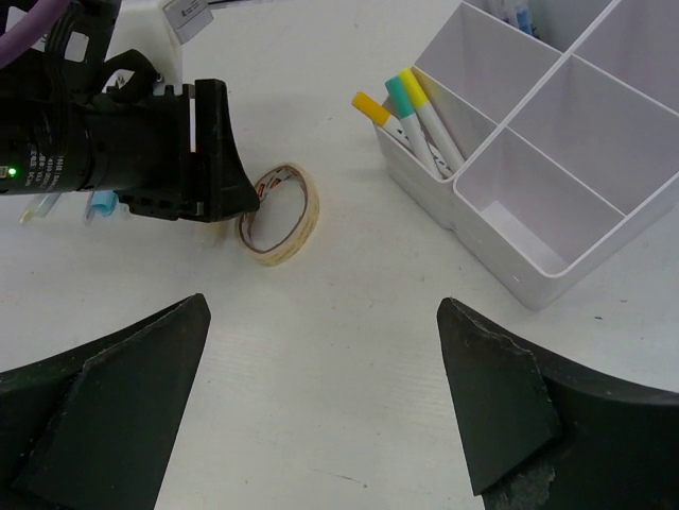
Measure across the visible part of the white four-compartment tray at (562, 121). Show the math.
True span ≈ 18.3 cm
Opposite edges: (527, 35), (527, 306)
Span in pixels = 306 − 35 = 271 px
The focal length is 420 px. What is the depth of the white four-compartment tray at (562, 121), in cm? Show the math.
Depth = focal length × true span ÷ span in pixels = 420 × 18.3 ÷ 271 = 28.4 cm
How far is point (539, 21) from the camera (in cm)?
30.8
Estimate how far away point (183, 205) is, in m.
0.29
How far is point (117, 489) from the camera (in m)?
0.09
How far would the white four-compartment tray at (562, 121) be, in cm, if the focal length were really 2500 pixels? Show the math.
Depth = focal length × true span ÷ span in pixels = 2500 × 18.3 ÷ 271 = 168.8 cm
